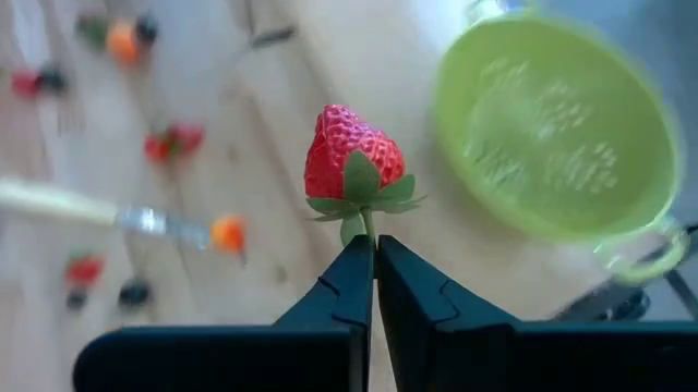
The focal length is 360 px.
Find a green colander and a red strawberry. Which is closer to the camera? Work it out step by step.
Green colander: pixel (556, 125), depth ≈ 25.8 cm
Red strawberry: pixel (85, 267), depth ≈ 32.1 cm
Compare the depths: 25.8 < 32.1
Answer: green colander
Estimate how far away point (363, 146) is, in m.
0.109
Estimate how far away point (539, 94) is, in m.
0.259
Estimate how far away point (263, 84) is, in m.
0.433
